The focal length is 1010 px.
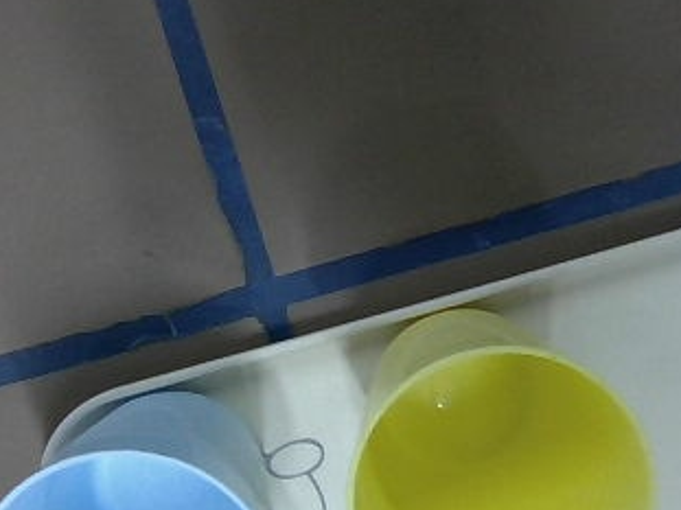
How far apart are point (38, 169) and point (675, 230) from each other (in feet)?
0.545

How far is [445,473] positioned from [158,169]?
4.32 inches

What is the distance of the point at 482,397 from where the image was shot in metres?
0.269

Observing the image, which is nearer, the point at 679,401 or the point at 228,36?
the point at 228,36

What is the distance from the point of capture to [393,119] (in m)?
0.259

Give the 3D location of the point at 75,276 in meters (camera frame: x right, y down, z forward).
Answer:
(-0.068, 0.006, 0.262)

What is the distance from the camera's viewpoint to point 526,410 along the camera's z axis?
0.266 meters

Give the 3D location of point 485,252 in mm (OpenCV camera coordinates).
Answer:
(38, -1, 267)

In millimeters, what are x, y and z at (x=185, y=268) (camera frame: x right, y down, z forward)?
(-40, 3, 264)

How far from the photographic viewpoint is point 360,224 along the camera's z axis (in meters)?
0.264

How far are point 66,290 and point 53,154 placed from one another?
0.035 m

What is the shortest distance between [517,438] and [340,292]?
6.1 centimetres

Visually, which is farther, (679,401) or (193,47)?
(679,401)

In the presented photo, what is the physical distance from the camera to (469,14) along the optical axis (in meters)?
0.255

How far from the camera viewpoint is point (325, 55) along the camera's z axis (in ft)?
0.836

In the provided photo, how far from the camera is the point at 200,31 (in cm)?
25.2

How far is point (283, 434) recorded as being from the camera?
0.893 ft

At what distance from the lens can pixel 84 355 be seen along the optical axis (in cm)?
26.7

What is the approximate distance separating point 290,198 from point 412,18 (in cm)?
5.5

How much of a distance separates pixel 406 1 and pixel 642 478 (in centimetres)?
12.9

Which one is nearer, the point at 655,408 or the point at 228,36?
the point at 228,36
